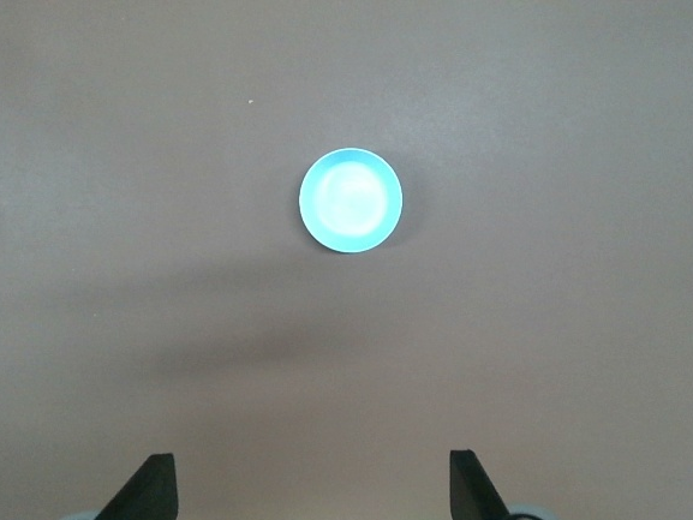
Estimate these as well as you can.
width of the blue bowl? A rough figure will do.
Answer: 0.13 m
